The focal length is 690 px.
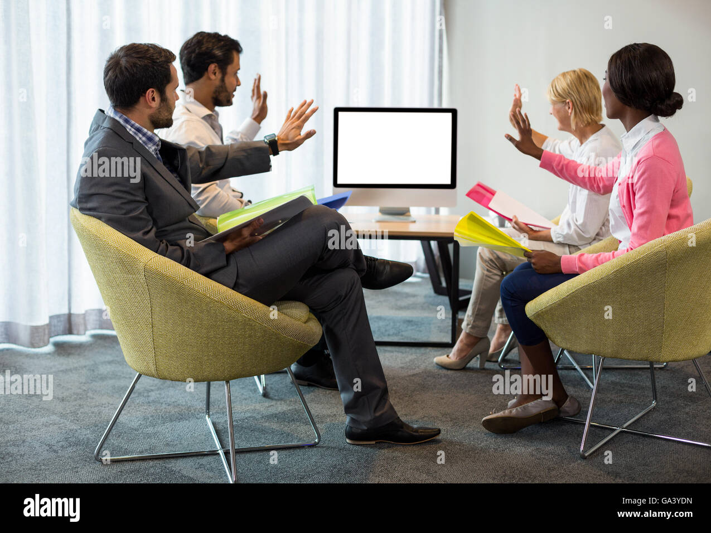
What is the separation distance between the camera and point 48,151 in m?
3.22

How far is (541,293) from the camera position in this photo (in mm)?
2183

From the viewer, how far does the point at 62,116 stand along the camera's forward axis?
324cm

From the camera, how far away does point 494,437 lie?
223cm

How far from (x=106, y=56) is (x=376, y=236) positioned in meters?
1.65

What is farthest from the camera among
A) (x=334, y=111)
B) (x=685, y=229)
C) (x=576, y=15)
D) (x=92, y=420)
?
(x=576, y=15)

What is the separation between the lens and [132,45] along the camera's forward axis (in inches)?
77.1

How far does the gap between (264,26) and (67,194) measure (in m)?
1.67

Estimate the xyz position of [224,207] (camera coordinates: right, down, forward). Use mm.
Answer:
(-509, -228, 2672)

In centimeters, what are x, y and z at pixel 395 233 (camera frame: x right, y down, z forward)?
(17, -14, 296)

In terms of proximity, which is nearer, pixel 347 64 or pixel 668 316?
pixel 668 316

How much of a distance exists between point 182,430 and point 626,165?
165 centimetres

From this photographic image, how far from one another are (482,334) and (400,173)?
86 centimetres

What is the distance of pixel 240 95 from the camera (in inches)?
163

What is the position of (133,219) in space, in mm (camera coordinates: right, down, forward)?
(-582, -124, 1807)

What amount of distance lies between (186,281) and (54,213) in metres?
1.86

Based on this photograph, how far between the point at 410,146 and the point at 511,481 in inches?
69.3

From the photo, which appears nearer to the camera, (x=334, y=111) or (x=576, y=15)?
(x=334, y=111)

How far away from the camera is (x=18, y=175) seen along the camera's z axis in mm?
3097

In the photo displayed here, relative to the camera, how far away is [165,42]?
3691 mm

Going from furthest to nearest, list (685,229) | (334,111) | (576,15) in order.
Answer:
1. (576,15)
2. (334,111)
3. (685,229)

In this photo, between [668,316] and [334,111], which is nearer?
[668,316]

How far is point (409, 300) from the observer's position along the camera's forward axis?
168 inches
